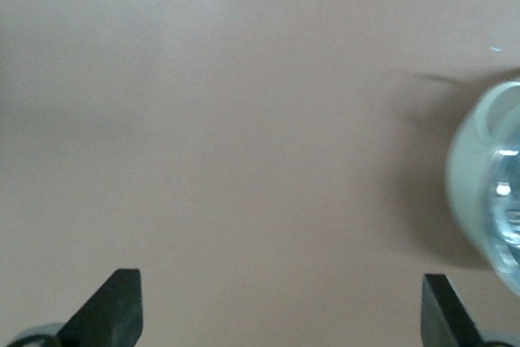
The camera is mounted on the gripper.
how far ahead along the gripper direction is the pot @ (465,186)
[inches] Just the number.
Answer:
13.6
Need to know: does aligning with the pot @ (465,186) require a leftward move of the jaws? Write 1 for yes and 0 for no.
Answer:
0
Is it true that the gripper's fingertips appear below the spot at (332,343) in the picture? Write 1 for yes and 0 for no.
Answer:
0
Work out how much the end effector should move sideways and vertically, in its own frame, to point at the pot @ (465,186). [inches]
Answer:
right 6.9, down 1.6
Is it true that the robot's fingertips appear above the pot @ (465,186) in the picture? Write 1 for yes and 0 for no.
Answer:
0
